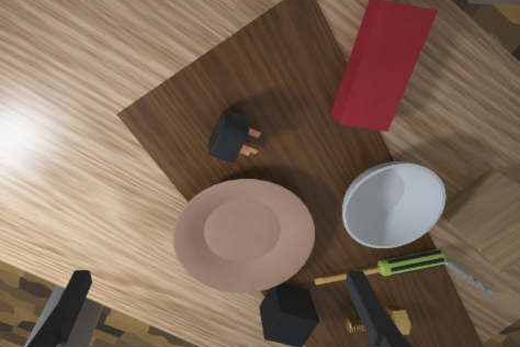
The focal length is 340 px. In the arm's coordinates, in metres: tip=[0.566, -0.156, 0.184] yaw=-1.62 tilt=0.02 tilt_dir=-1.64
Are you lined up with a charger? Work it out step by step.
Charger: at (230, 137)
Spot straight below the gripper: (212, 105)
Gap right in the image ≈ 0.016 m
Gap up in the image ≈ -0.018 m
Image right, in the arm's axes = (cos(yaw), sin(yaw)) = (cos(-1.62), sin(-1.62)) = (-0.049, -0.999)
Image up, in the arm's axes = (-sin(yaw), cos(yaw)) = (0.999, -0.049)
Move = gap right × image right + gap up × image up = 0.016 × (-0.049, -0.999) + (-0.018) × (0.999, -0.049) = (-0.019, -0.015) m
New position = tip + move = (0.566, -0.156) + (-0.019, -0.015) = (0.547, -0.171) m
Length of the move = √((-0.019)² + (-0.015)²) = 0.024 m
Lined up (within 0.02 m)? 0.024 ≥ 0.02, so no
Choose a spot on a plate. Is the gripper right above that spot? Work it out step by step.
Plate: at (244, 236)
Spot straight below the gripper: (212, 105)
Gap right in the image ≈ 0.037 m
Gap up in the image ≈ -0.162 m
Image right, in the arm's axes = (cos(yaw), sin(yaw)) = (cos(-1.62), sin(-1.62)) = (-0.049, -0.999)
Image up, in the arm's axes = (-sin(yaw), cos(yaw)) = (0.999, -0.049)
Move = gap right × image right + gap up × image up = 0.037 × (-0.049, -0.999) + (-0.162) × (0.999, -0.049) = (-0.164, -0.029) m
New position = tip + move = (0.566, -0.156) + (-0.164, -0.029) = (0.402, -0.185) m
Length of the move = √((-0.164)² + (-0.029)²) = 0.167 m
Lined up (within 0.02 m)? 0.167 ≥ 0.02, so no
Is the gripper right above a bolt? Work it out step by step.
Bolt: at (393, 312)
Spot straight below the gripper: (212, 105)
Gap right in the image ≈ 0.235 m
Gap up in the image ≈ -0.277 m
Image right, in the arm's axes = (cos(yaw), sin(yaw)) = (cos(-1.62), sin(-1.62)) = (-0.049, -0.999)
Image up, in the arm's axes = (-sin(yaw), cos(yaw)) = (0.999, -0.049)
Move = gap right × image right + gap up × image up = 0.235 × (-0.049, -0.999) + (-0.277) × (0.999, -0.049) = (-0.288, -0.221) m
New position = tip + move = (0.566, -0.156) + (-0.288, -0.221) = (0.278, -0.377) m
Length of the move = √((-0.288)² + (-0.221)²) = 0.363 m
Lined up (within 0.02 m)? 0.363 ≥ 0.02, so no
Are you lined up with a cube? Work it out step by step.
Cube: at (287, 315)
Spot straight below the gripper: (212, 105)
Gap right in the image ≈ 0.087 m
Gap up in the image ≈ -0.241 m
Image right, in the arm's axes = (cos(yaw), sin(yaw)) = (cos(-1.62), sin(-1.62)) = (-0.049, -0.999)
Image up, in the arm's axes = (-sin(yaw), cos(yaw)) = (0.999, -0.049)
Move = gap right × image right + gap up × image up = 0.087 × (-0.049, -0.999) + (-0.241) × (0.999, -0.049) = (-0.245, -0.075) m
New position = tip + move = (0.566, -0.156) + (-0.245, -0.075) = (0.321, -0.231) m
Length of the move = √((-0.245)² + (-0.075)²) = 0.256 m
Lined up (within 0.02 m)? 0.256 ≥ 0.02, so no
